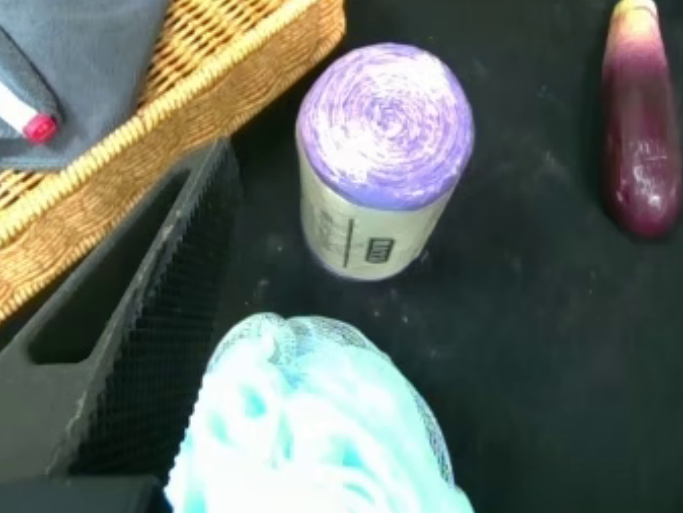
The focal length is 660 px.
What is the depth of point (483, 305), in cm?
32.5
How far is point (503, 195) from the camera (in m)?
0.350
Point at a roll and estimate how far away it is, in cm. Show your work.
Pixel: (384, 122)
Opposite edges: (300, 161), (467, 161)
Size in pixels = 467 − 300 = 167 px
True size ≈ 5.8 cm
Distance = focal length × true size ÷ size in pixels = 660 × 5.8 ÷ 167 = 22.9 cm
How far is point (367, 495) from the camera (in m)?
0.202
